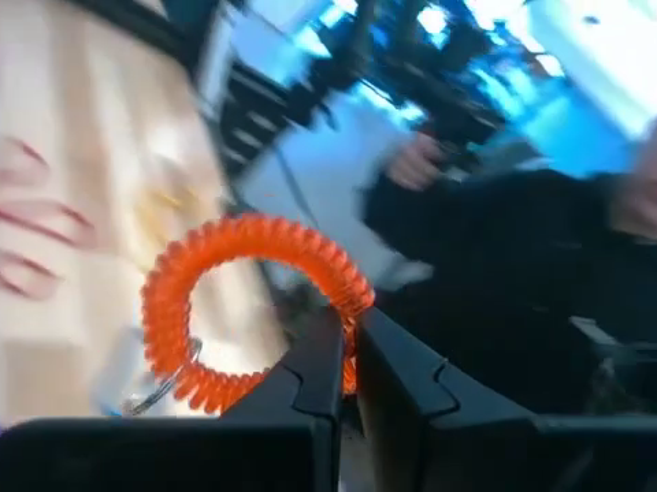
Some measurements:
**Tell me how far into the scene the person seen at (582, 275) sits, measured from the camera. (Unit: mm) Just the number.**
513

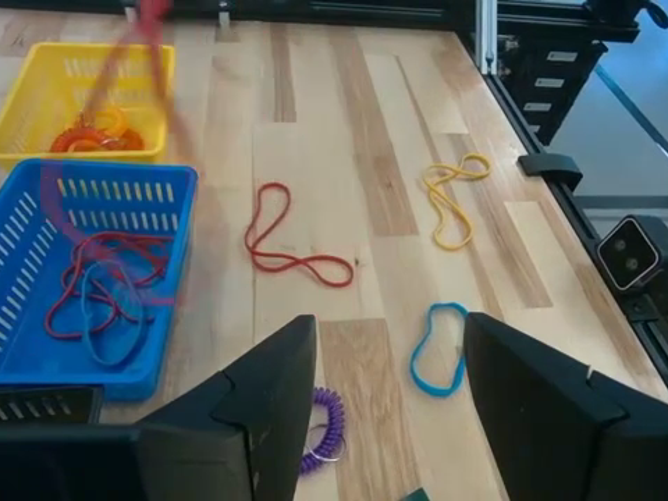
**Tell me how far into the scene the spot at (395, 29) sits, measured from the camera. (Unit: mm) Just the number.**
601

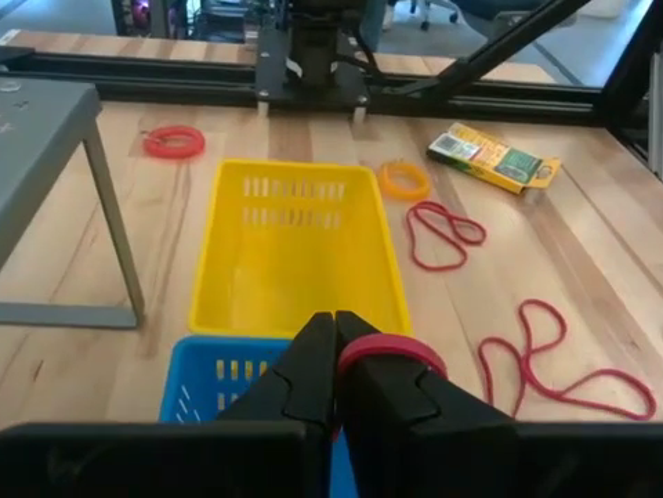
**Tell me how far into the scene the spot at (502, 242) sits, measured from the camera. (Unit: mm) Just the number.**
382

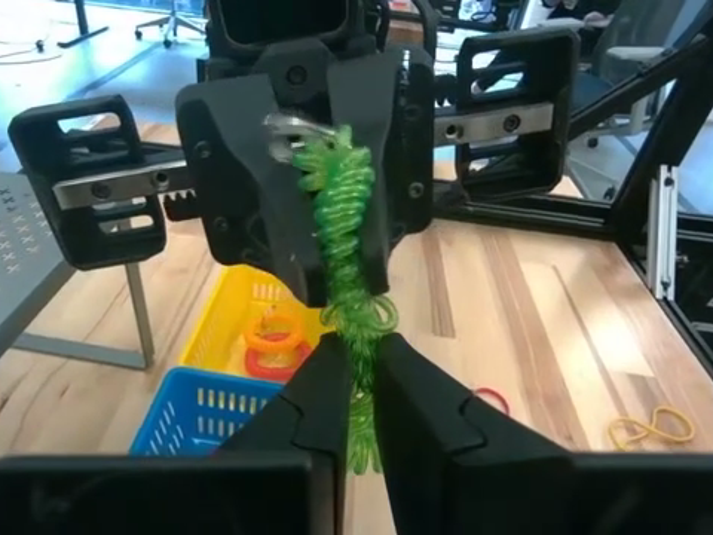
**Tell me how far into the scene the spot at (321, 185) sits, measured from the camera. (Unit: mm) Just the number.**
107

